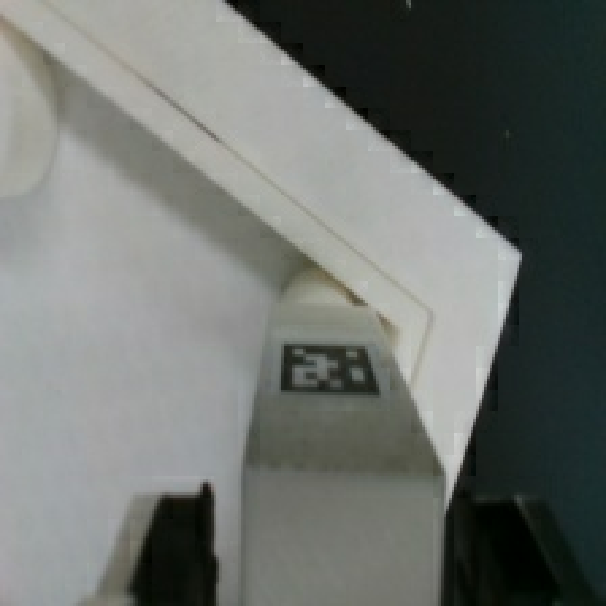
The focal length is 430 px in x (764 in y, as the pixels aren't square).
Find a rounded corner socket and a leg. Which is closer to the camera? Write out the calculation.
Rounded corner socket: at (325, 285), depth ≈ 14.2 cm
Leg: at (336, 447), depth ≈ 6.4 cm
Compare the depths: 6.4 < 14.2
Answer: leg
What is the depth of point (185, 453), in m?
0.17
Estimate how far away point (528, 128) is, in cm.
15.8
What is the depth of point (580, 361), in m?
0.17
